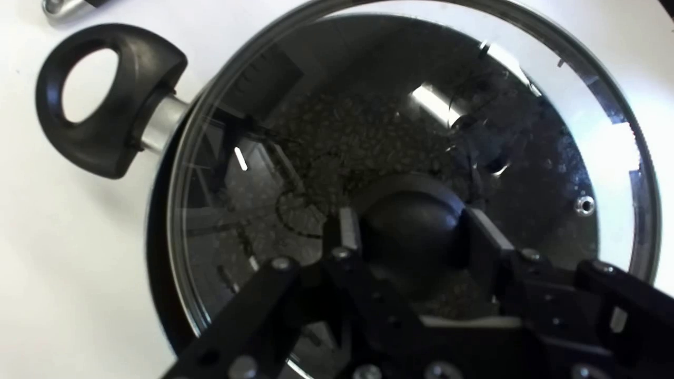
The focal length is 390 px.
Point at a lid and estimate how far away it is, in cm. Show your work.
Location: (375, 91)
Opposite edges: (173, 176), (635, 122)
Size in pixels = sqrt((635 - 173)**2 + (176 - 122)**2) = 465 px
Real size ~ 25.0 cm
Distance = focal length * real size / size in pixels = 390 * 25.0 / 465 = 21.0 cm
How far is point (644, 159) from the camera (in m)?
0.20
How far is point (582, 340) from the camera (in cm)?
8.3
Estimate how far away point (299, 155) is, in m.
0.21
